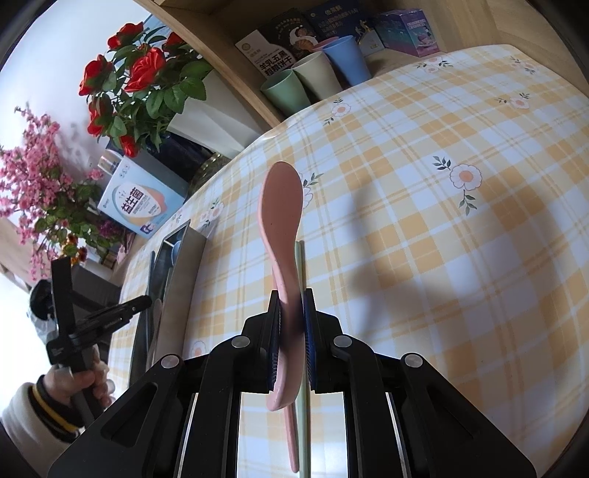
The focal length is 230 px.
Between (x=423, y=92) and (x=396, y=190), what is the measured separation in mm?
184

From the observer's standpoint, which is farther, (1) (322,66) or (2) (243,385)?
(1) (322,66)

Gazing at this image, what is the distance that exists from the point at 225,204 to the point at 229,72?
22.1cm

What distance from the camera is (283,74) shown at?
34.3 centimetres

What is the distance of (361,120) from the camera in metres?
0.258

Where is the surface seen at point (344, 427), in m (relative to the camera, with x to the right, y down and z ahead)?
(0.035, 0.119, 0.109)

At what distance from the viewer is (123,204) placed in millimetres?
565

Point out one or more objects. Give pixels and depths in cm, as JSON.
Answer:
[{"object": "pink spoon", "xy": [282, 206], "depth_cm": 13.3}]

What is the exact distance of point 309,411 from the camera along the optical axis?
12.9 centimetres

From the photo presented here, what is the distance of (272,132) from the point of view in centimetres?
36.1

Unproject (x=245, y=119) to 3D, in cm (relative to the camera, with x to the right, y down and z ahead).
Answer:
(-8.4, -23.3, 37.5)

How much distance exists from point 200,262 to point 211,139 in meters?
0.240

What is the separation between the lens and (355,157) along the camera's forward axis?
0.230m

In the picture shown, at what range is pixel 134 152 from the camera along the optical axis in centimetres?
36.0

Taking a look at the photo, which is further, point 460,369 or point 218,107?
point 218,107

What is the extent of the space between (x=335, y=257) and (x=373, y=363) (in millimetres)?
125

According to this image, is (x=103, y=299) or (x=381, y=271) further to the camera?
(x=103, y=299)

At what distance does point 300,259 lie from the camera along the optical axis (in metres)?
0.204
